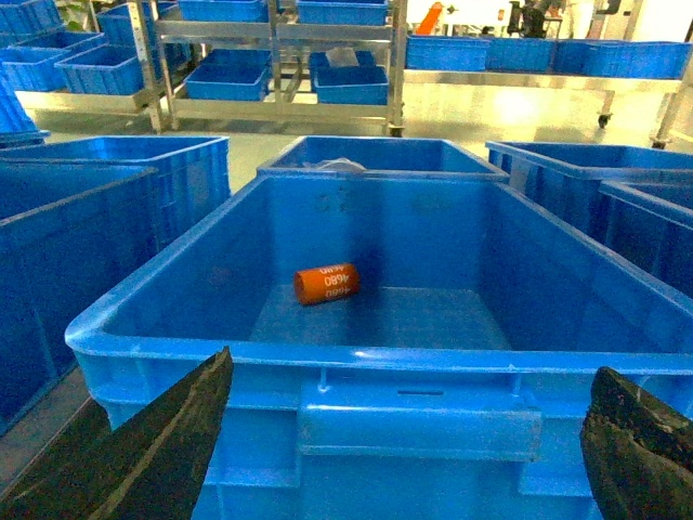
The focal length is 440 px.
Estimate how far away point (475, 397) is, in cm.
18.6
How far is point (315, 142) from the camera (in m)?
0.999
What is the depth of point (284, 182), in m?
0.574
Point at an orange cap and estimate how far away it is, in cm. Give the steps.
Position in the image: (325, 284)
Endpoints: (294, 290), (358, 277)
Size in pixels = √((358 − 294)² + (290 − 277)²) = 65 px
Real size ≈ 8.6 cm
Distance = focal length × real size / size in pixels = 440 × 8.6 / 65 = 58.2 cm
